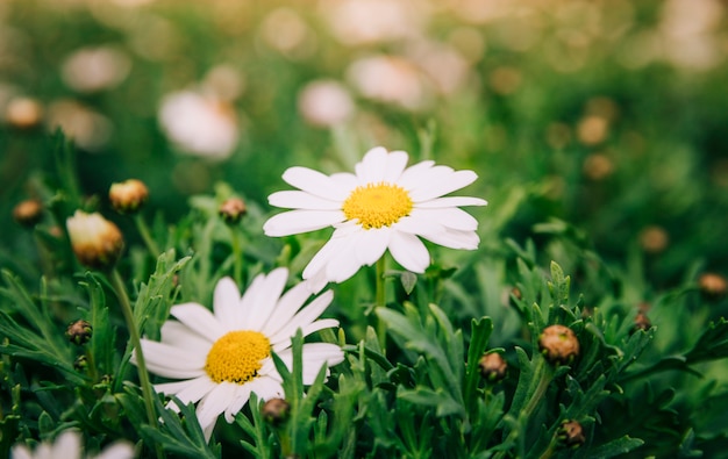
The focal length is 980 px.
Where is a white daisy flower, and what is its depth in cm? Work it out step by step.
Location: (377, 212)
Endpoints: (263, 226), (486, 202)
Span in pixels = √((486 - 263)² + (226 - 202)²) = 224 px
Actual span ≈ 4.5 cm
Depth = focal length × actual span / span in pixels = 980 × 4.5 / 224 = 19.7 cm
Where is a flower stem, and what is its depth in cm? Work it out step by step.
Location: (380, 301)
Endpoints: (380, 257), (383, 353)
Span in pixels = √((383 - 380)² + (353 - 257)²) = 96 px
Actual span ≈ 1.9 cm
Depth = focal length × actual span / span in pixels = 980 × 1.9 / 96 = 19.4 cm
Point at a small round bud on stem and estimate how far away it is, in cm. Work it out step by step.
Location: (94, 239)
Endpoints: (73, 214), (114, 263)
Span in pixels = √((114 - 73)² + (263 - 214)²) = 64 px
Actual span ≈ 1.1 cm
Depth = focal length × actual span / span in pixels = 980 × 1.1 / 64 = 16.8 cm
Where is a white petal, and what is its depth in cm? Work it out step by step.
Location: (301, 222)
Endpoints: (263, 228), (344, 215)
Span in pixels = √((344 - 263)² + (228 - 215)²) = 82 px
Actual span ≈ 1.7 cm
Depth = focal length × actual span / span in pixels = 980 × 1.7 / 82 = 20.3 cm
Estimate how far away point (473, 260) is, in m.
0.237
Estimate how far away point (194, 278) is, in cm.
22.4
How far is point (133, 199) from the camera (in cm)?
21.7
